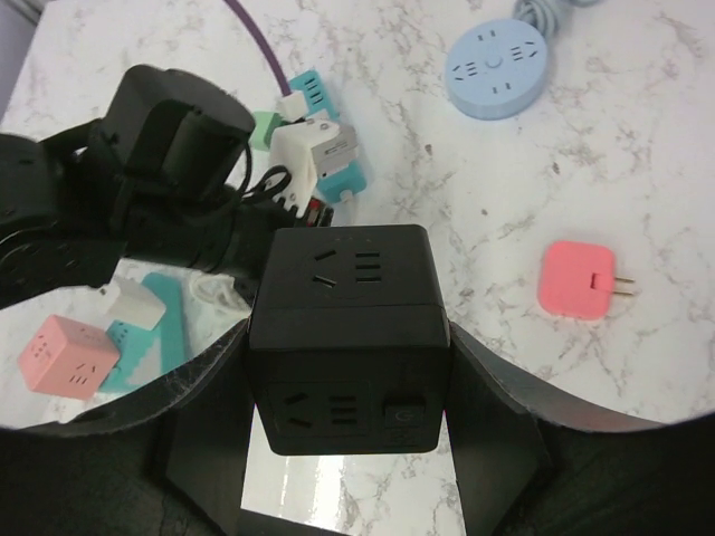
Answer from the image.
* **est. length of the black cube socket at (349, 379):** 77 mm
